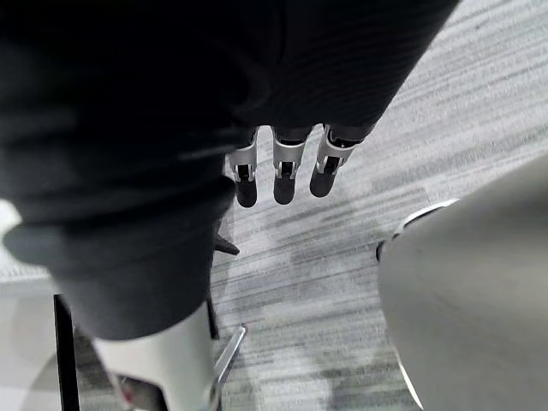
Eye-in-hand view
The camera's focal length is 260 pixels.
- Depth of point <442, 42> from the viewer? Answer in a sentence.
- That's 52.9cm.
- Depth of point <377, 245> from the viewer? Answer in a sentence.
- That's 53.4cm.
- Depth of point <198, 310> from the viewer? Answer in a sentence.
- That's 7.1cm.
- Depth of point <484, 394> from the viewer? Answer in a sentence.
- That's 10.2cm.
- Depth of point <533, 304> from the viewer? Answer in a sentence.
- That's 8.7cm.
